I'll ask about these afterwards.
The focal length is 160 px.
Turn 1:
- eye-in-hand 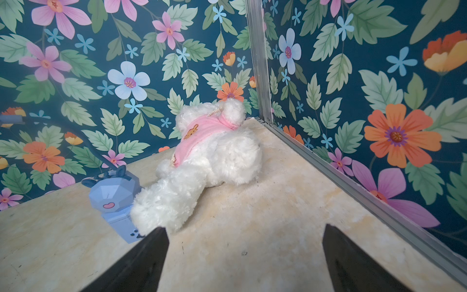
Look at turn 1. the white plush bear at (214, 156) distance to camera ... 8 in.
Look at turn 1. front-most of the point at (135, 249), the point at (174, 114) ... The point at (135, 249).
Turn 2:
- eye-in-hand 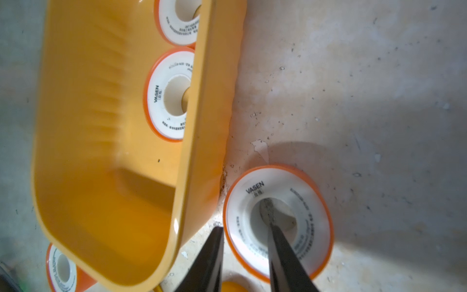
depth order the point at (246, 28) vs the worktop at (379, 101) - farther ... The point at (246, 28).
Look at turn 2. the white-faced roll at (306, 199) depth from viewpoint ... 4 in.
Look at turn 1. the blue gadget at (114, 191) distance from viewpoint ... 9 in.
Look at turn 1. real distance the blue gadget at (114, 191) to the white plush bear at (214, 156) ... 6 in.
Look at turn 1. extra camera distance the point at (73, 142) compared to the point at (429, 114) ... 9 in.
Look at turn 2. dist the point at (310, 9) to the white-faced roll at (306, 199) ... 5 in.
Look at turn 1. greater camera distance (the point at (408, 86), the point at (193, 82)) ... The point at (193, 82).
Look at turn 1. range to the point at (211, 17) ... 16 in.
